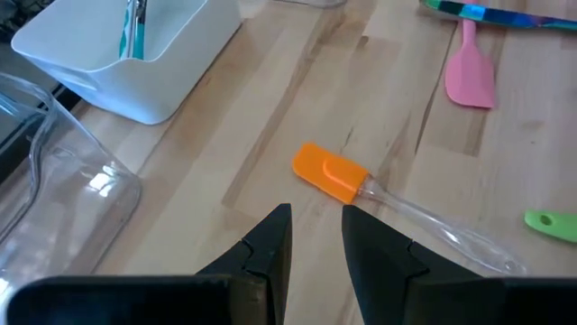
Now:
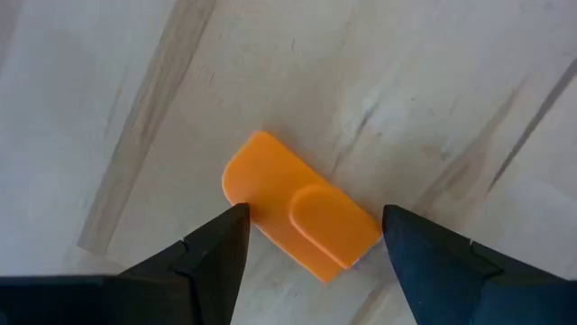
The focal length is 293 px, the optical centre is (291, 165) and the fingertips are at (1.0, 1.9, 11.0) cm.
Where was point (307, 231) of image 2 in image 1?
[332, 175]
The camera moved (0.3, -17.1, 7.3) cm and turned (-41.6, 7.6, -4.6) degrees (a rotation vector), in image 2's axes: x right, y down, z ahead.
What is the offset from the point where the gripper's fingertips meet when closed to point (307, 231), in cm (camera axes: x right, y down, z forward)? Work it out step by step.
Match in image 1: (332, 175)
Lens distortion: small
Corrected for the turn = (332, 175) rotated by (41.6, -7.6, 4.6) degrees = (306, -73)
Disparity in y = -73 - 231 = -304 px
Pixels from centre = -73 - 165 = -238 px
Depth = (focal length * move down - pixels from centre * move ahead) / disparity = (293 * (-17.1) - (-238) * 7.3) / (-304) = (-5010.3 - (-1737.4)) / (-304) = -3272.9 / (-304) = 10.8 cm
Right of the camera = (x - centre x) * depth / focal length = (307 - 291) * 10.8 / 293 = 0.6 cm
Down from the camera = (y - centre y) * depth / focal length = (231 - 165) * 10.8 / 293 = 2.4 cm
Offset = (right, down, depth) - fingertips = (0.6, 2.4, 10.8) - (1.0, 1.9, 11.0) = (-0.4, 0.5, -0.2) cm
Would the fingertips close on that exact spot? yes
